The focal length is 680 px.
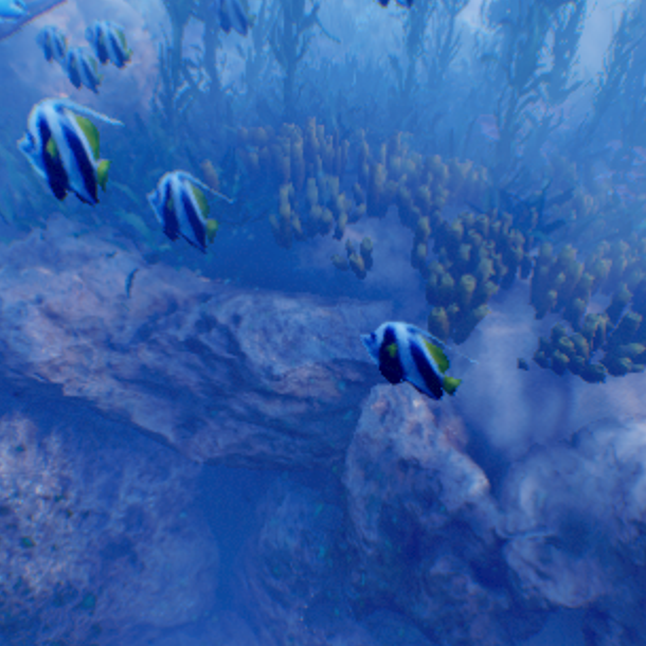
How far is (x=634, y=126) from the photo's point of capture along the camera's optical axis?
33.9 ft

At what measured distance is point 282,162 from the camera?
9131 mm

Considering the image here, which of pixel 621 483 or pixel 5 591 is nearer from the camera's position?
pixel 621 483

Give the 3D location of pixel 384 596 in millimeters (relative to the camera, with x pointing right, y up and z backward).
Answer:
(665, -2966, -7067)

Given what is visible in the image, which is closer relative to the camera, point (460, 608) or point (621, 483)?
point (621, 483)

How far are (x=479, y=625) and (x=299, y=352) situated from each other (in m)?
3.38

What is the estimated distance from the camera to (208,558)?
9086mm

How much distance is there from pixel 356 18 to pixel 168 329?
18.3m

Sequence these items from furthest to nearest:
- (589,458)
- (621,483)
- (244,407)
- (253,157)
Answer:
(253,157) → (244,407) → (589,458) → (621,483)

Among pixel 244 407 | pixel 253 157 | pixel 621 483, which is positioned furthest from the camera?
pixel 253 157

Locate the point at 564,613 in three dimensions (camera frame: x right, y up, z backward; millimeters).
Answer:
(2358, -2847, -6349)

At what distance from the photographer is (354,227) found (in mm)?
8706

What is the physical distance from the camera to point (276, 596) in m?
8.23

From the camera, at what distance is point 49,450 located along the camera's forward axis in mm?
7827

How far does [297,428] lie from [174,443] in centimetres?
141

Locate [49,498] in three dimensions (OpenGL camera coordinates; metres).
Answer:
(-3.15, -2.06, -7.74)

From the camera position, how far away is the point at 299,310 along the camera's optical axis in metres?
7.65

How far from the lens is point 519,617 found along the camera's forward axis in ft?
21.5

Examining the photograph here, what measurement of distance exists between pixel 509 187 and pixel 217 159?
417cm

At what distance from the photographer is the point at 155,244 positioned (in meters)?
8.53

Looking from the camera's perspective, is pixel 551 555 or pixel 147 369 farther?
pixel 147 369

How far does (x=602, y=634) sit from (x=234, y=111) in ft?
27.7

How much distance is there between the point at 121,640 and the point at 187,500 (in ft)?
7.18
